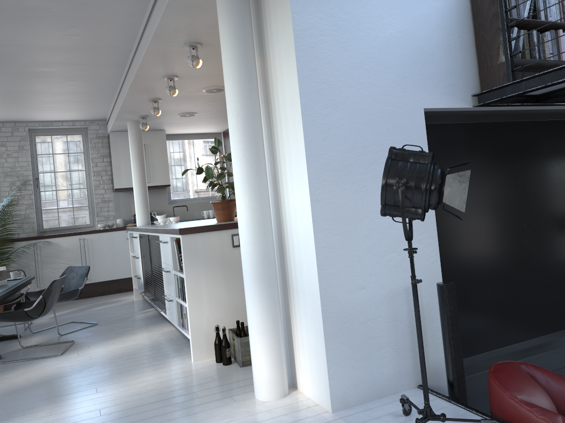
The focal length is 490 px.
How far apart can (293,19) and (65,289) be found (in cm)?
512

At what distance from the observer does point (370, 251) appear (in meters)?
3.22

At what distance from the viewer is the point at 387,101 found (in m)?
3.35

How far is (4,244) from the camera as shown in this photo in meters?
7.96

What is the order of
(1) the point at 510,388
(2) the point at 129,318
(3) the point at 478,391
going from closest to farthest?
1. (1) the point at 510,388
2. (3) the point at 478,391
3. (2) the point at 129,318

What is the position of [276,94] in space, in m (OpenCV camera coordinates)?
(-0.04, -0.68, 3.39)

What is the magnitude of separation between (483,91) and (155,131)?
7.11m

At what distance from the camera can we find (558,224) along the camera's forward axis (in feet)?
13.5

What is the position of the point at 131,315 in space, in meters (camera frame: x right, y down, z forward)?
(-2.09, 1.71, 6.78)

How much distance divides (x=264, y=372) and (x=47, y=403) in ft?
5.68

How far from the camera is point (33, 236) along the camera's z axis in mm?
8582

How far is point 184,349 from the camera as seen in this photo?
4.79 m

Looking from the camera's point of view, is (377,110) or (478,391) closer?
(377,110)

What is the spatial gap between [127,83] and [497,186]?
15.3 feet

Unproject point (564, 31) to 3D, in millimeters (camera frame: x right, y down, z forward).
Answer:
(2247, -1281, 3900)

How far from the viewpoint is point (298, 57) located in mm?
3091

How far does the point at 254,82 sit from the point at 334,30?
0.65 meters

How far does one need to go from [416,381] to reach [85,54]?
16.3ft

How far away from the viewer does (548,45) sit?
3.67 m

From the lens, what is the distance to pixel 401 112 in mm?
3392

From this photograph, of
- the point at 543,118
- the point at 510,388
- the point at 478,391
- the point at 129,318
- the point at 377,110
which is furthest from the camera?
the point at 129,318

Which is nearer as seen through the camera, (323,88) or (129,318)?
(323,88)

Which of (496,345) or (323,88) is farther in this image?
(496,345)
